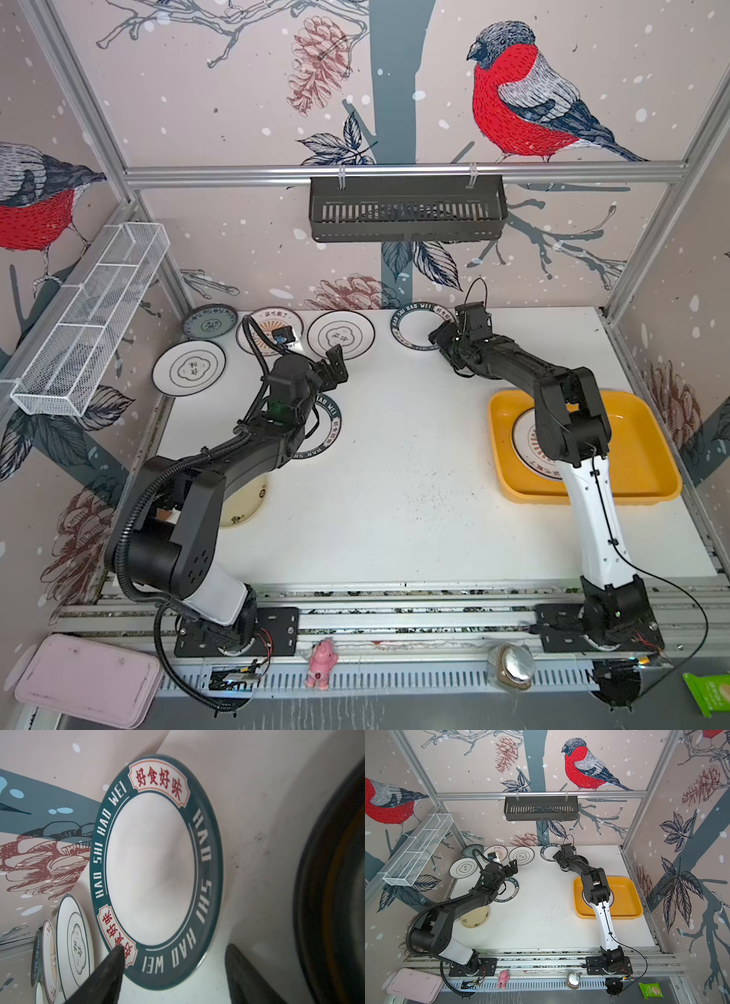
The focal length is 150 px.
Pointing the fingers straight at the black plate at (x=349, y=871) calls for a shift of 60 millimeters right and 62 millimeters up.
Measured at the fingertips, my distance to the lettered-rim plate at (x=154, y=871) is 66 millimeters.
